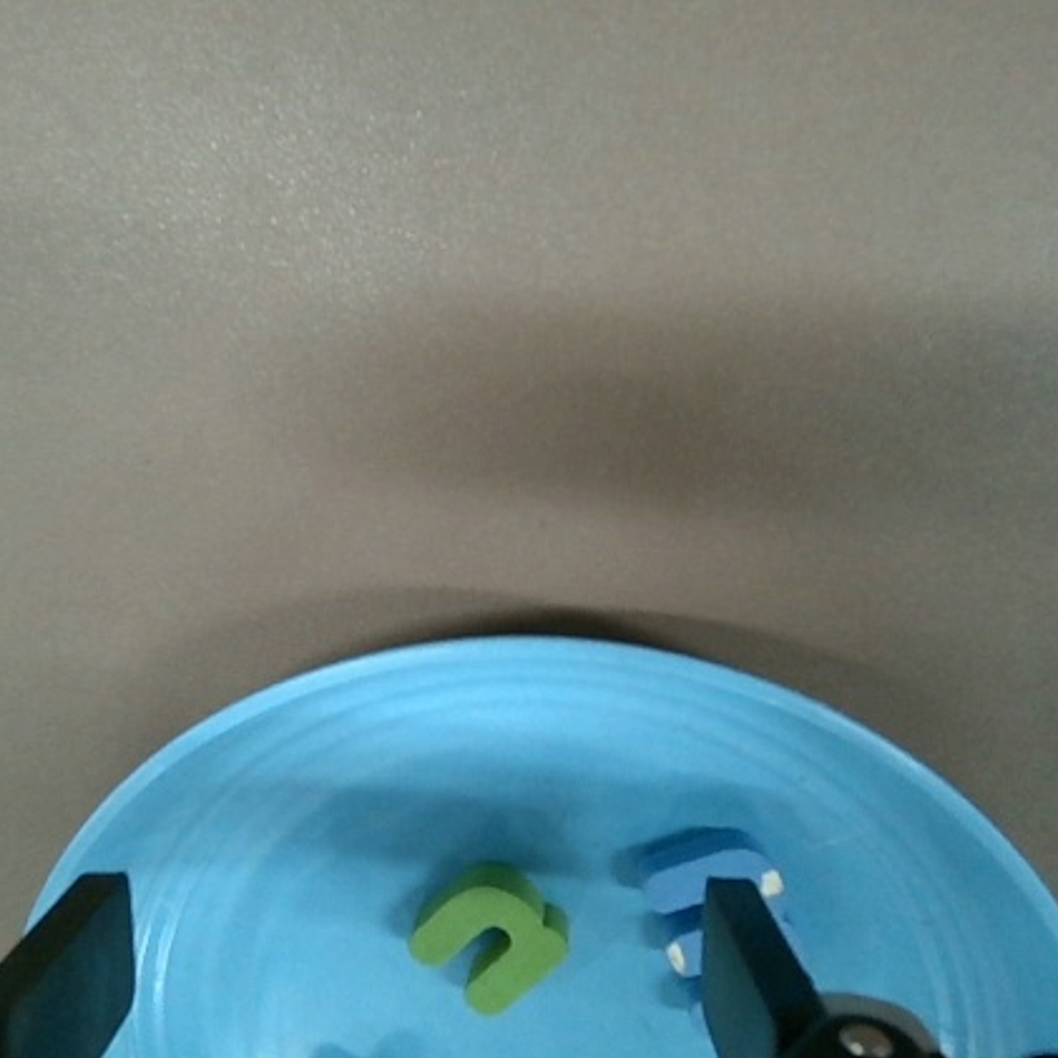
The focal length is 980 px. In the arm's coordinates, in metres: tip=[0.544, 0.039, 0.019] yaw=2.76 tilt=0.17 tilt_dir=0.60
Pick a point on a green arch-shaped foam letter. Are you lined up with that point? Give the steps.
Green arch-shaped foam letter: at (491, 933)
Where the gripper would land: (435, 860)
Error right in the picture ~ 0.010 m
Error up in the picture ~ -0.015 m
Picture right, in the arm's axes = (cos(yaw), sin(yaw)) = (cos(2.76), sin(2.76)) = (-0.928, 0.372)
Picture up, in the arm's axes = (-sin(yaw), cos(yaw)) = (-0.372, -0.928)
Move = error right * picture right + error up * picture up = 0.010 * (-0.928, 0.372) + (-0.015) * (-0.372, -0.928) = (-0.004, 0.018) m
Target = tip + move = (0.544, 0.039) + (-0.004, 0.018) = (0.540, 0.057) m
Distance to move = sqrt((-0.004)**2 + 0.018**2) = 0.018 m
Lined up (within 0.02 m)? 0.018 < 0.02, so yes
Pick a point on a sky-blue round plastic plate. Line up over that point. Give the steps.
Sky-blue round plastic plate: at (923, 818)
Where the gripper would land: (435, 860)
Error right in the picture ~ 0.084 m
Error up in the picture ~ 0.020 m
Picture right, in the arm's axes = (cos(yaw), sin(yaw)) = (cos(2.76), sin(2.76)) = (-0.928, 0.372)
Picture up, in the arm's axes = (-sin(yaw), cos(yaw)) = (-0.372, -0.928)
Move = error right * picture right + error up * picture up = 0.084 * (-0.928, 0.372) + 0.020 * (-0.372, -0.928) = (-0.085, 0.013) m
Target = tip + move = (0.544, 0.039) + (-0.085, 0.013) = (0.459, 0.052) m
Distance to move = sqrt((-0.085)**2 + 0.013**2) = 0.086 m
Lined up before moving (within 0.02 m)? 0.086 >= 0.02, so no
